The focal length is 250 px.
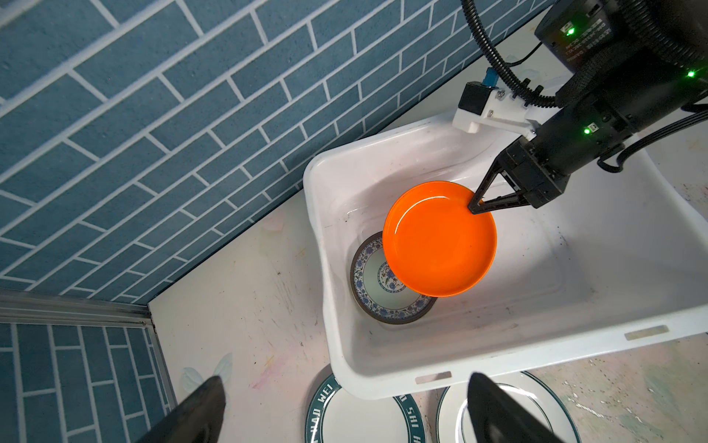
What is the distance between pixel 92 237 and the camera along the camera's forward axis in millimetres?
374

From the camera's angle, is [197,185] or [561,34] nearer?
[561,34]

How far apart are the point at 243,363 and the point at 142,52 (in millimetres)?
439

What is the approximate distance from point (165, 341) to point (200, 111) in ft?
1.377

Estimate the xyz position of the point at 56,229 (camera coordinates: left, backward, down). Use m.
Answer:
(0.390, -0.336, -0.018)

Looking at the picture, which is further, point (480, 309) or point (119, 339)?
point (119, 339)

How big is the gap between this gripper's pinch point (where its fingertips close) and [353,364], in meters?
0.222

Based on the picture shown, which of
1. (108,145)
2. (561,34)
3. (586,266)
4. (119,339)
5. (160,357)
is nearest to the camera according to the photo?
(561,34)

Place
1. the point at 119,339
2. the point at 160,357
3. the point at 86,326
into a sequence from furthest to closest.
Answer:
the point at 160,357 → the point at 119,339 → the point at 86,326

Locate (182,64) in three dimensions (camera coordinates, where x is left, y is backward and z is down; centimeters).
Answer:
(18.5, -28.5, -19.1)

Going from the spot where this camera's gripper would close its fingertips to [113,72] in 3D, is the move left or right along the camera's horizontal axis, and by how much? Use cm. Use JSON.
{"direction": "left", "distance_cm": 23.8}

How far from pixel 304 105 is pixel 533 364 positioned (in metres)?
0.449

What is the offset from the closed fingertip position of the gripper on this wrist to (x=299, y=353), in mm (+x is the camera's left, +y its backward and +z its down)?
(78, -346, 133)

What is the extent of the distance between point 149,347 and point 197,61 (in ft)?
1.766

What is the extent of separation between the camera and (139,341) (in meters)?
0.527

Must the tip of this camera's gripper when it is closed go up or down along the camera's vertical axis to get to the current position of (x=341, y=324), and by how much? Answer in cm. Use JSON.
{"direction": "down", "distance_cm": 4.7}

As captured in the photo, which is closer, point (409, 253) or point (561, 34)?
point (561, 34)

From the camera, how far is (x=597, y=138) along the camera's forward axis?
0.698 ft

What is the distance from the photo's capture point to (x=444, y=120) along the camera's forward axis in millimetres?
361

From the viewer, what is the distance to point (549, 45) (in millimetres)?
193

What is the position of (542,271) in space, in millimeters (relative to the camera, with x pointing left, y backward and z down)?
(-324, -404, 44)

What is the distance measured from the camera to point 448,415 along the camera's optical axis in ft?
1.191

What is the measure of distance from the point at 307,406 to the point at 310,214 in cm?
29.6

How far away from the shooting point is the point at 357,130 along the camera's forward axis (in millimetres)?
533

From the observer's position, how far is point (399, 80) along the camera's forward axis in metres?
0.493

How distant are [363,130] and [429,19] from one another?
20.5 cm

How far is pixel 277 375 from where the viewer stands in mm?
436
